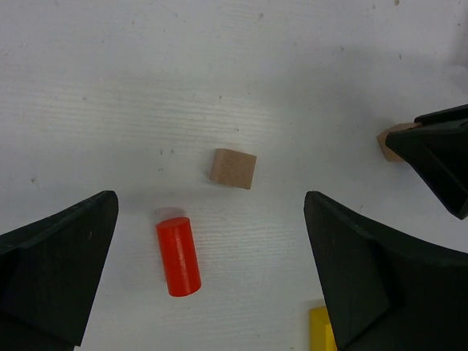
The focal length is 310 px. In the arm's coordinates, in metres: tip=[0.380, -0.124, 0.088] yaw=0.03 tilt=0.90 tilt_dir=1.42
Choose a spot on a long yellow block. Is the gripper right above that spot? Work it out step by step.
Long yellow block: pixel (321, 333)
Going straight down, the gripper lands at: (186, 198)
Error right in the image ~ 0.108 m
Error up in the image ~ -0.109 m
Image right, in the arm's axes = (cos(yaw), sin(yaw)) = (cos(0.03), sin(0.03)) = (1.000, 0.030)
Image up, in the arm's axes = (-sin(yaw), cos(yaw)) = (-0.030, 1.000)
Move = error right * image right + error up * image up = 0.108 * (1.000, 0.030) + (-0.109) * (-0.030, 1.000) = (0.111, -0.106) m
Target = tip + move = (0.380, -0.124) + (0.111, -0.106) = (0.491, -0.230) m
Length of the move = sqrt(0.111**2 + (-0.106)**2) = 0.153 m
Lined up (within 0.02 m)? 0.153 >= 0.02, so no
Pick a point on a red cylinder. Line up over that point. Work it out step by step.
Red cylinder: pixel (174, 231)
Going straight down, the gripper lands at: (186, 198)
Error right in the image ~ -0.011 m
Error up in the image ~ -0.021 m
Image right, in the arm's axes = (cos(yaw), sin(yaw)) = (cos(0.03), sin(0.03)) = (1.000, 0.030)
Image up, in the arm's axes = (-sin(yaw), cos(yaw)) = (-0.030, 1.000)
Move = error right * image right + error up * image up = -0.011 * (1.000, 0.030) + (-0.021) * (-0.030, 1.000) = (-0.010, -0.021) m
Target = tip + move = (0.380, -0.124) + (-0.010, -0.021) = (0.370, -0.145) m
Length of the move = sqrt((-0.010)**2 + (-0.021)**2) = 0.023 m
Already lined up (within 0.02 m)? 0.023 >= 0.02, so no
